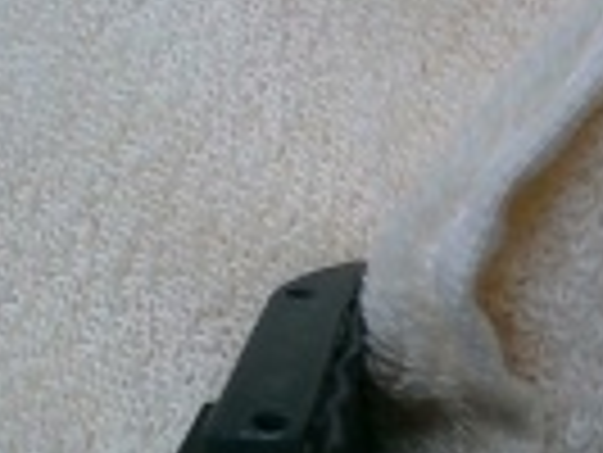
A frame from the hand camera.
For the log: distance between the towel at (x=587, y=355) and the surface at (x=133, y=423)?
0.036 m

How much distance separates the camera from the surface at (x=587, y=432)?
0.071 m

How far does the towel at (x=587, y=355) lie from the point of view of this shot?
0.071 m

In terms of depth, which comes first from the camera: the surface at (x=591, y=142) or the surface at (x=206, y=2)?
the surface at (x=591, y=142)

